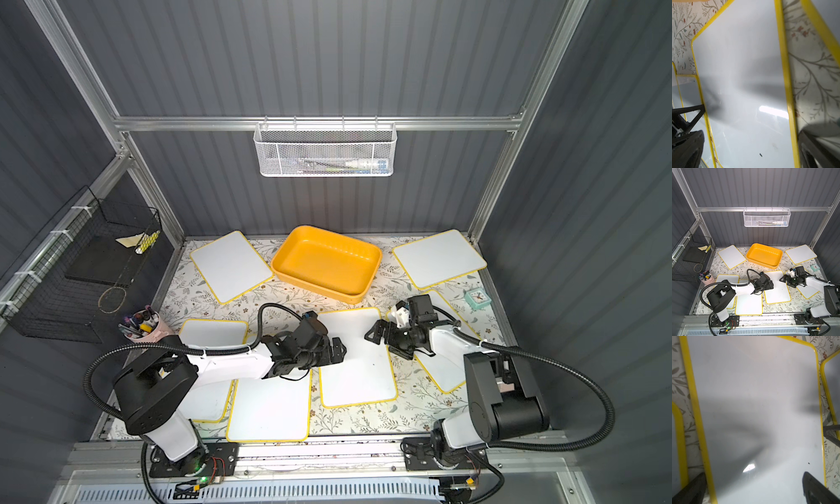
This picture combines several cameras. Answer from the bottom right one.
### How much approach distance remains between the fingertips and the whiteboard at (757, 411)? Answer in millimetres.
54 millimetres.

